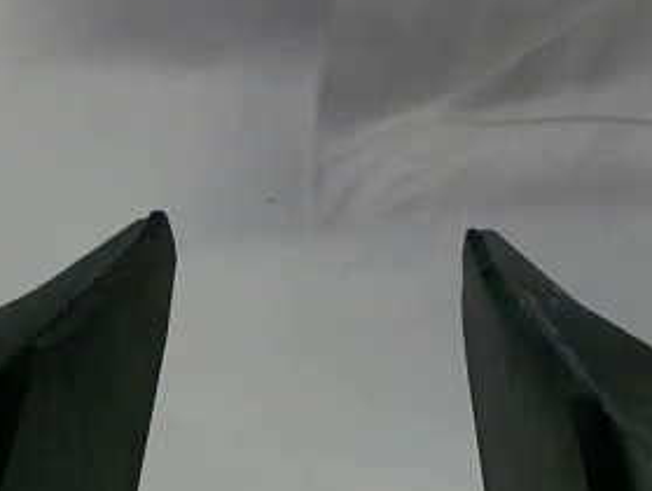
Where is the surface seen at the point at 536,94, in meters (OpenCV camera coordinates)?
(0.041, -0.029, 0.174)

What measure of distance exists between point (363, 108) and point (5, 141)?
7.6cm

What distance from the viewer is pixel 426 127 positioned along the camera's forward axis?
181 mm

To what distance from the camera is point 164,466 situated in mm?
268

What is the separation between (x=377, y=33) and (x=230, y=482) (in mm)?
152

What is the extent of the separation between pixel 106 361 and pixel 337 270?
10.0cm

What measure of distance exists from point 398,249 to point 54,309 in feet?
0.357

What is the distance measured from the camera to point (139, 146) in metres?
0.191

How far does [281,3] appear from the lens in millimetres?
165

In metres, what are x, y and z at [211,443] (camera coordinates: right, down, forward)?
(-0.031, 0.053, 0.259)

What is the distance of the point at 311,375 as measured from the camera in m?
0.236

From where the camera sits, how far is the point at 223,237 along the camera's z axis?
0.676 ft

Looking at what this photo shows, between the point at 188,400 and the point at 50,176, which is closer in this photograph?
the point at 50,176

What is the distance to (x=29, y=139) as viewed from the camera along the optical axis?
19.2cm

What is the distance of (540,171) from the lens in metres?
0.186

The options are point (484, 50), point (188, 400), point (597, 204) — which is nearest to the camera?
point (484, 50)

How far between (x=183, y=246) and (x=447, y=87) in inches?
2.85

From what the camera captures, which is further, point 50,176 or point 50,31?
point 50,176

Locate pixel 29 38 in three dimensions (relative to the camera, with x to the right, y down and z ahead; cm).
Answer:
(-5.8, -4.0, 17.5)

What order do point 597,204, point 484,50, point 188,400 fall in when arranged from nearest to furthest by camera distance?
point 484,50, point 597,204, point 188,400

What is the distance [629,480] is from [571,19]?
116 millimetres

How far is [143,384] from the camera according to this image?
13.7 centimetres

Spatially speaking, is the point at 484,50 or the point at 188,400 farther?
the point at 188,400
